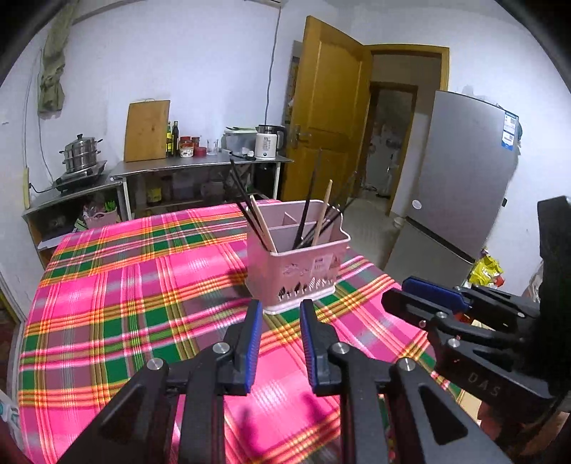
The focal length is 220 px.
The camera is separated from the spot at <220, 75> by 123 cm.
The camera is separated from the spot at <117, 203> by 98 cm.
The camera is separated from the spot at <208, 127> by 142 cm.
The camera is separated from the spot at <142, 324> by 27 cm.
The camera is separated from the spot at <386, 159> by 354 cm.
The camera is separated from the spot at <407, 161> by 250 cm.
